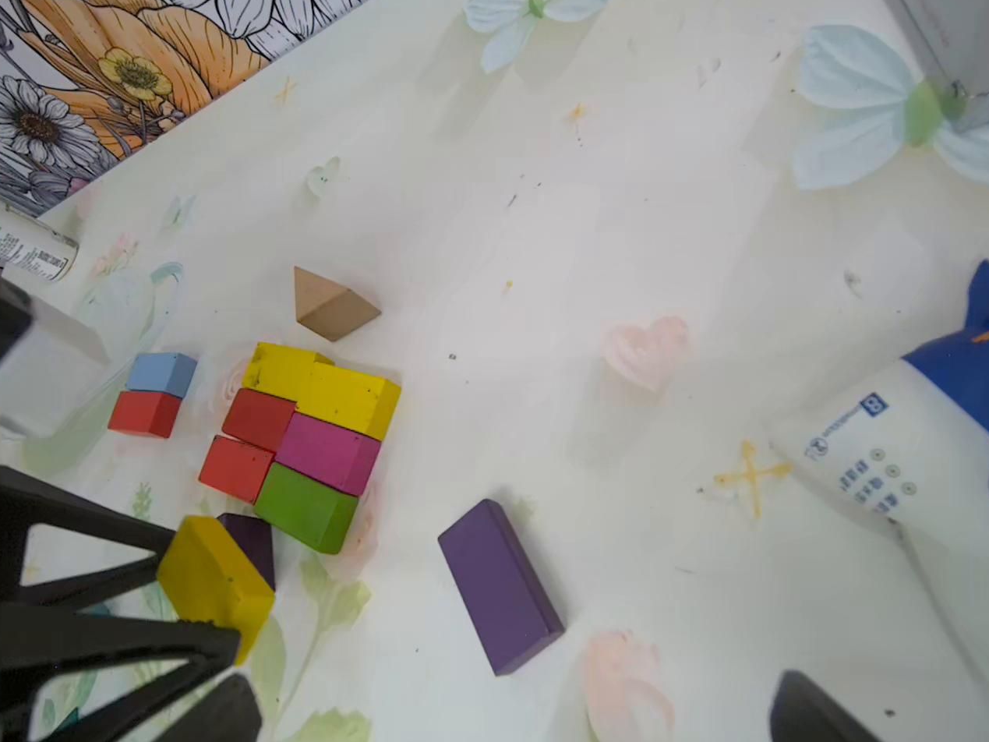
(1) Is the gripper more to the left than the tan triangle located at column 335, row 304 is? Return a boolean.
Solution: false
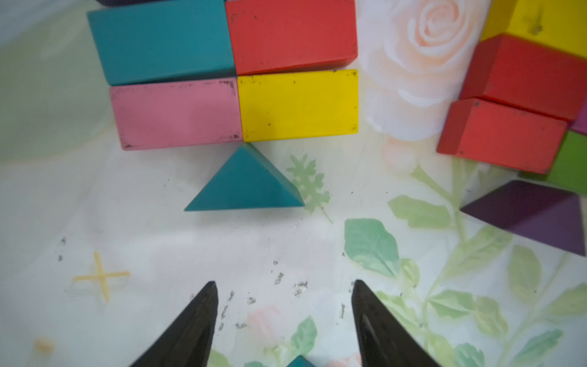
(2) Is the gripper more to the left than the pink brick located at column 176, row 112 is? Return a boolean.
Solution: false
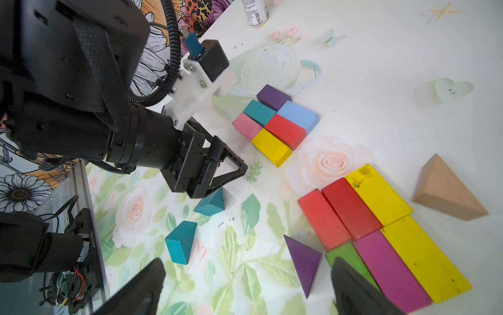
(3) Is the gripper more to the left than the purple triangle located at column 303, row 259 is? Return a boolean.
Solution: true
